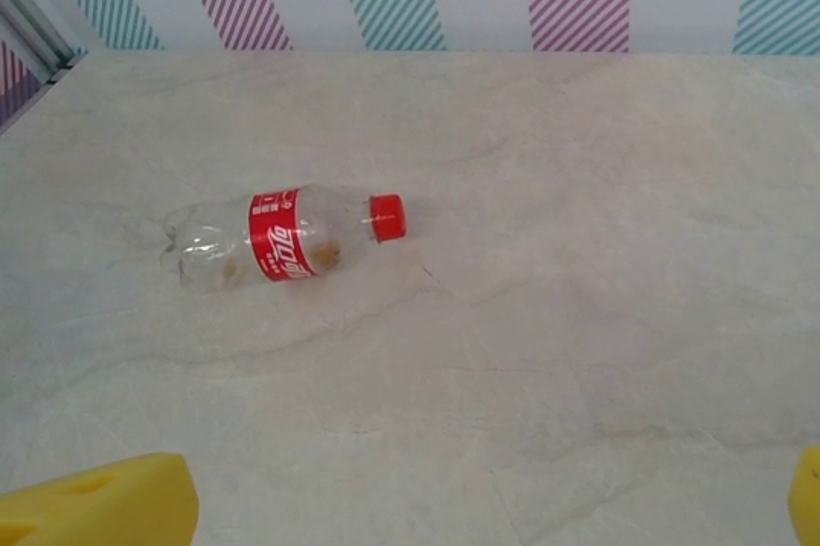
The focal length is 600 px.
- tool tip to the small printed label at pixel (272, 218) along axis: 11.1 inches
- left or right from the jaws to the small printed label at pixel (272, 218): left
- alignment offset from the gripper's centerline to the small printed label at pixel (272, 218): 5.3 inches left / 2.9 inches down
